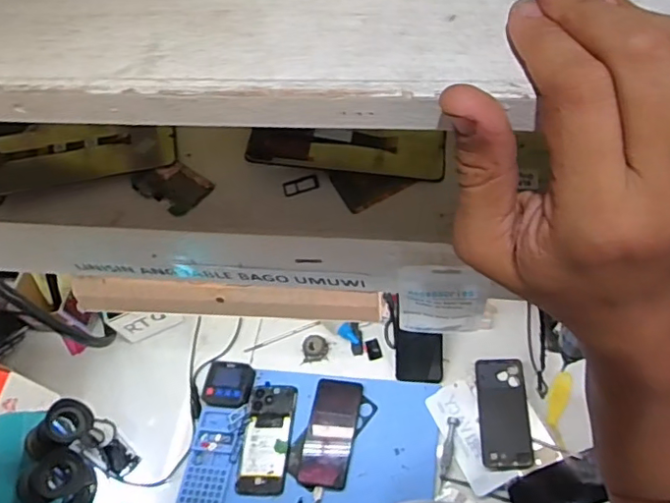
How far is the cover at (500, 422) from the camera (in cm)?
85.8
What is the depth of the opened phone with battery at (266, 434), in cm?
86.1
